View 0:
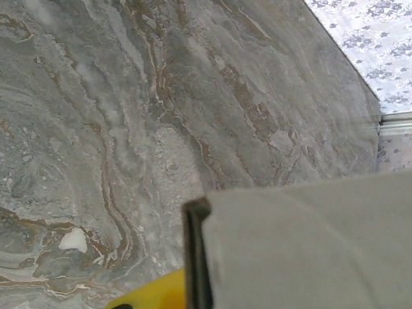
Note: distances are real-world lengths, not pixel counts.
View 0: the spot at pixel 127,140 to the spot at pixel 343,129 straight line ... 44 cm
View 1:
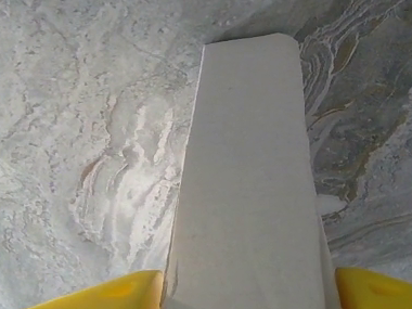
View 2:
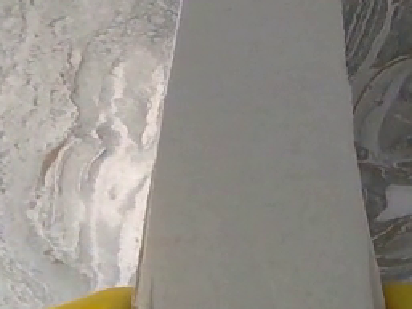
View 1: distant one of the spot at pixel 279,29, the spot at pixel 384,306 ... the spot at pixel 279,29
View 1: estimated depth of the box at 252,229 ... 8 cm
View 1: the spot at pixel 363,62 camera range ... 14 cm
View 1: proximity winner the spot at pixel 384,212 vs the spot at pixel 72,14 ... the spot at pixel 72,14
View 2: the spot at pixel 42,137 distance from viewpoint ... 18 cm
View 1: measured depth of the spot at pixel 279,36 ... 13 cm
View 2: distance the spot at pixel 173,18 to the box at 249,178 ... 7 cm
